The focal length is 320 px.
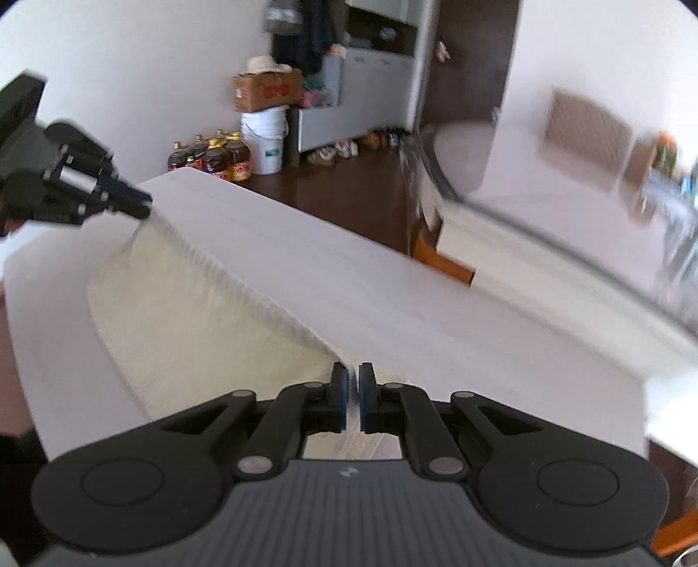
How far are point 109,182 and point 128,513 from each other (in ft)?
0.927

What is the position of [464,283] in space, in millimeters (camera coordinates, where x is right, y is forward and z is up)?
(126, 339, 13)

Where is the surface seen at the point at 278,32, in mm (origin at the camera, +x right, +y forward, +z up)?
(-471, 1608, 1764)

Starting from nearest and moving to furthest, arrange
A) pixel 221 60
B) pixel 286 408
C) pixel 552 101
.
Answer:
pixel 286 408 < pixel 552 101 < pixel 221 60

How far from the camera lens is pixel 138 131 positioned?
135.1 cm

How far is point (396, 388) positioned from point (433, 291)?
0.237 metres

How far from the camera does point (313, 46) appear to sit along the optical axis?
176.0cm

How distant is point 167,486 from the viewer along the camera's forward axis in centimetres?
4.4

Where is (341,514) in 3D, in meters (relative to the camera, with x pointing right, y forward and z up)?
(-0.001, 0.043, -0.035)

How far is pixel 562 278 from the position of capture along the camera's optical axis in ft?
0.831

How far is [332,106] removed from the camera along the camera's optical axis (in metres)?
2.095

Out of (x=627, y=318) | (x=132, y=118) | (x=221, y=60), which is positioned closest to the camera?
(x=627, y=318)

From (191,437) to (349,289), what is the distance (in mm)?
257

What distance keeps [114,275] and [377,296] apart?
26.8 cm

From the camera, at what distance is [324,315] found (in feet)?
0.939

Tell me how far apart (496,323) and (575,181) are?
39.0cm

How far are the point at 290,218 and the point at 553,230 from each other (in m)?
0.312

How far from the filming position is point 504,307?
1.036 feet

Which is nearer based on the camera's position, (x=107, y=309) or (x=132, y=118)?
(x=107, y=309)

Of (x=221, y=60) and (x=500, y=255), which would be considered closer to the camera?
(x=500, y=255)

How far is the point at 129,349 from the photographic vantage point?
0.708 ft

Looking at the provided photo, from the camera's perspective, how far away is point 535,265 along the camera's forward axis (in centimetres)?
26.5

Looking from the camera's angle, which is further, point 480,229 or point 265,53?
point 265,53
